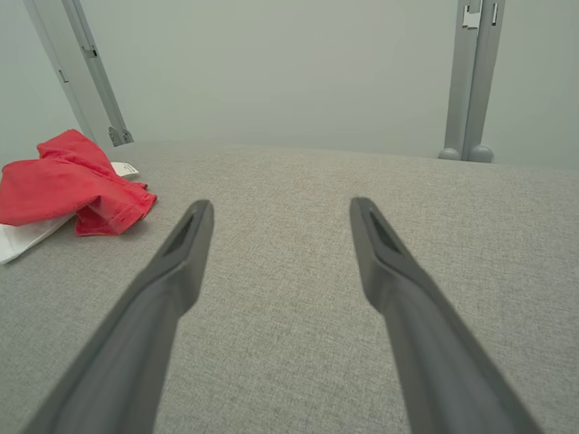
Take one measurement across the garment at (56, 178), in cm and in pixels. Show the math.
Actual size ≈ 17.2 cm
Edges: (3, 171), (151, 193)
Apparent size = sqrt((151 - 3)^2 + (193 - 171)^2) = 150 px
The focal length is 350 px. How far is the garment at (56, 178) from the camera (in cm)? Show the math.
Depth = focal length * actual size / apparent size = 350 * 17.2 / 150 = 40.1 cm
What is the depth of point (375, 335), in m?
0.22
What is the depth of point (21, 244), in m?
0.38
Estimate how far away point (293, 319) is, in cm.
24.2
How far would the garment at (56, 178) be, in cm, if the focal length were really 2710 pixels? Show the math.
Depth = focal length * actual size / apparent size = 2710 * 17.2 / 150 = 310.7 cm
